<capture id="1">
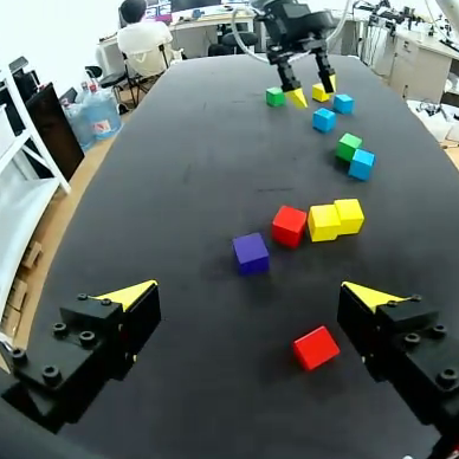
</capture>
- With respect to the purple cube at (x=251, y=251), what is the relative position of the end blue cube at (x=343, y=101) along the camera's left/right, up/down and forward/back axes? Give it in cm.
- 19.2 cm to the right, 24.9 cm up and 21.3 cm forward
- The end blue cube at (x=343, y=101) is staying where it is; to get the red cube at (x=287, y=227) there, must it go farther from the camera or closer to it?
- Farther
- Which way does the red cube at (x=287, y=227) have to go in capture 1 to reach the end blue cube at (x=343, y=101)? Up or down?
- Up
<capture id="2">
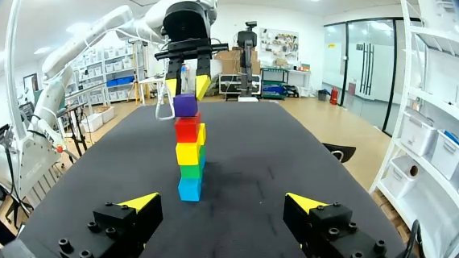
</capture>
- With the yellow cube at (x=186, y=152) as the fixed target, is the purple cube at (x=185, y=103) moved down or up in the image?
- Down
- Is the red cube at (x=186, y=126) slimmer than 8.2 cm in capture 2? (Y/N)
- Y
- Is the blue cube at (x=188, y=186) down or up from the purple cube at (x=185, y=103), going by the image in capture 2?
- Down
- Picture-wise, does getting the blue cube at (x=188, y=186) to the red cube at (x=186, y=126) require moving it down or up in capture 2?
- Up
